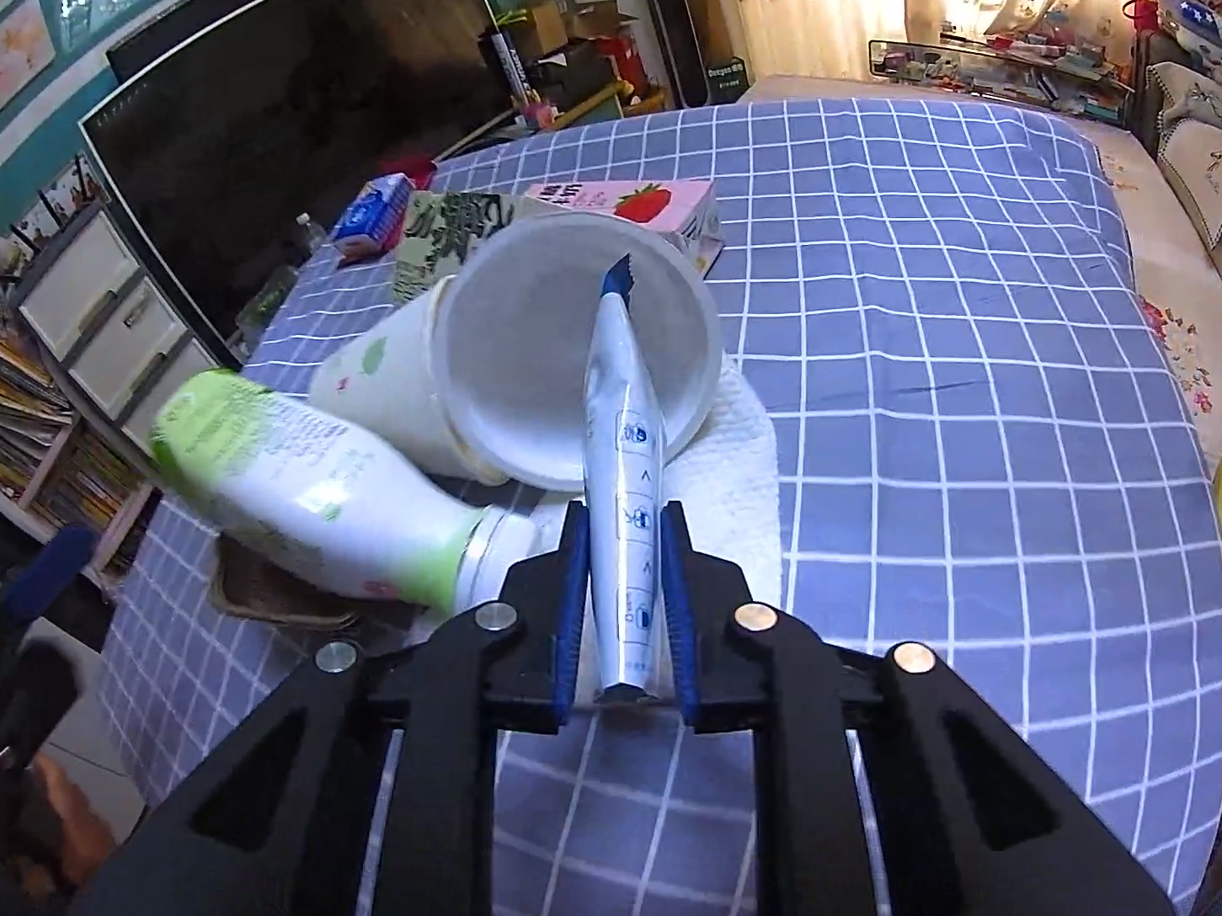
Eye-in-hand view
<question>Would the slim white-and-blue plastic sachet go between two walls 4 cm apart? (yes/no)</question>
<answer>yes</answer>
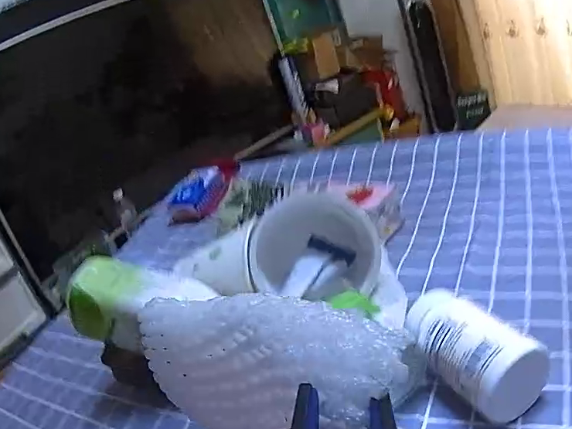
<question>Would the white pill bottle go between two walls 2 cm apart? (yes/no)</question>
<answer>no</answer>
